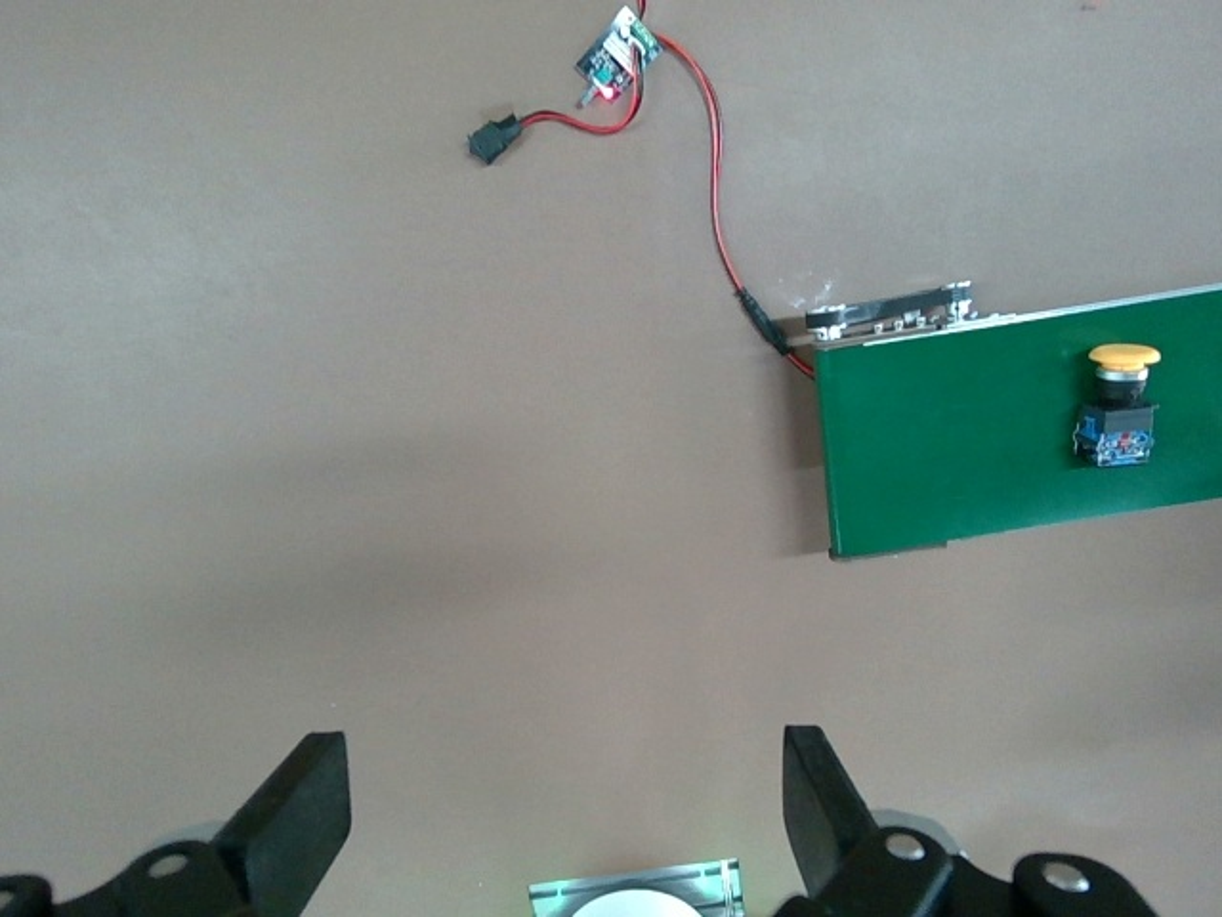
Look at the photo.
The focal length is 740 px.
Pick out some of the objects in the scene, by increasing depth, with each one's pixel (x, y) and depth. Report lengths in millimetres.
yellow push button: [1114, 358], 486 mm
small blue circuit board: [608, 65], 502 mm
green board: [932, 438], 507 mm

